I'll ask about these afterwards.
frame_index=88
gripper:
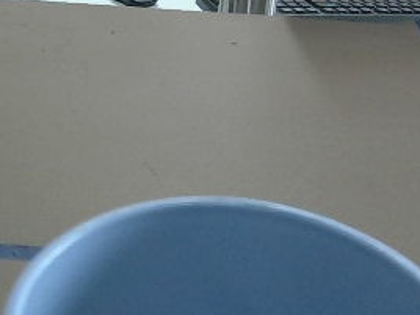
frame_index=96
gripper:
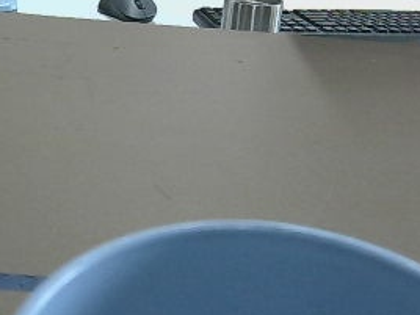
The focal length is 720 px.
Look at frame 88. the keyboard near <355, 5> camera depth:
106.9cm
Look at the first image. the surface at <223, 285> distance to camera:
15.9cm
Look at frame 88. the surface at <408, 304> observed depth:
13.7cm
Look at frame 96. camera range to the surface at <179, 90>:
51.1cm
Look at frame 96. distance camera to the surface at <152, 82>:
51.8cm
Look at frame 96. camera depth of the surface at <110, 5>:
104.3cm
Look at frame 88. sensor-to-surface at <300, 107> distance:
49.0cm
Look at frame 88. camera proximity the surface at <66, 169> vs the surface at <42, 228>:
The surface at <42, 228>
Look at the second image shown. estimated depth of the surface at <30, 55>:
54.5cm
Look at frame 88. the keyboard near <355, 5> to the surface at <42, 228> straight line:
83.2cm
